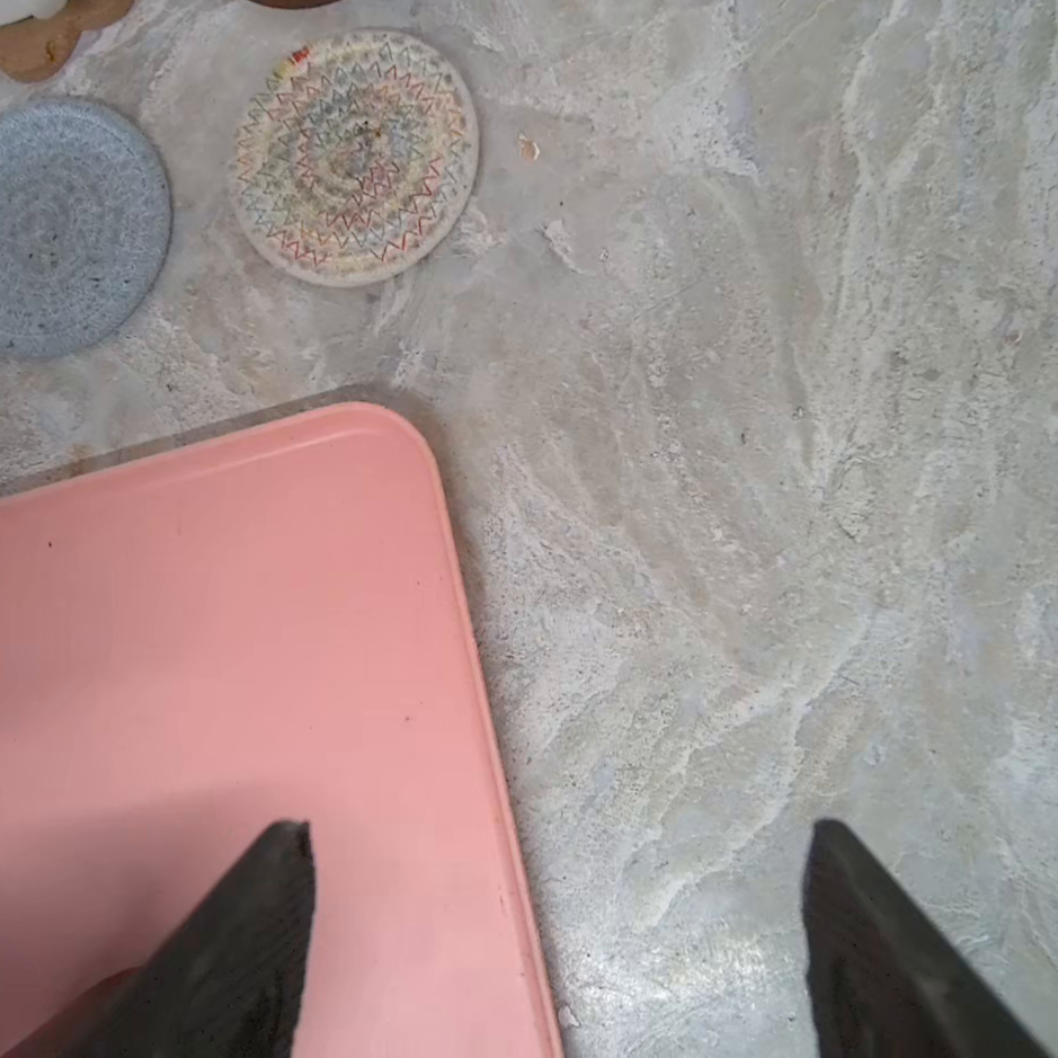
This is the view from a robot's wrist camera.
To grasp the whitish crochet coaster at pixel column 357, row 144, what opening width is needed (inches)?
4.0 inches
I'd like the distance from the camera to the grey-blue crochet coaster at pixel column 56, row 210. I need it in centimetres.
32.2 centimetres
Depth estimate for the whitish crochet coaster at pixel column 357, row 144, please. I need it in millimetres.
316 millimetres
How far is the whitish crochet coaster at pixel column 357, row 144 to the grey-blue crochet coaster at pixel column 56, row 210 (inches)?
5.2 inches
